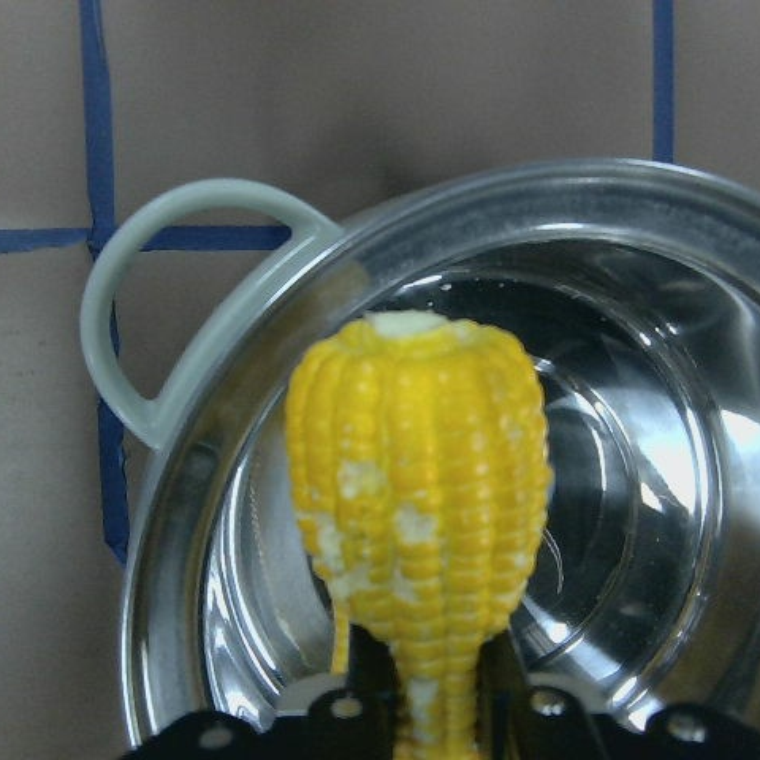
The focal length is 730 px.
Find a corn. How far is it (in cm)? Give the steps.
Location: (420, 471)
Endpoints: (306, 546), (544, 523)
Apparent size = sqrt((544 - 306)^2 + (546 - 523)^2) = 239 px
Actual size ≈ 4.6 cm
Distance = focal length * actual size / apparent size = 730 * 4.6 / 239 = 14.1 cm
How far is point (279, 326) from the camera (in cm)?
17.4
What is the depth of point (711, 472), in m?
0.284
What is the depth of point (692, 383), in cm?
27.2
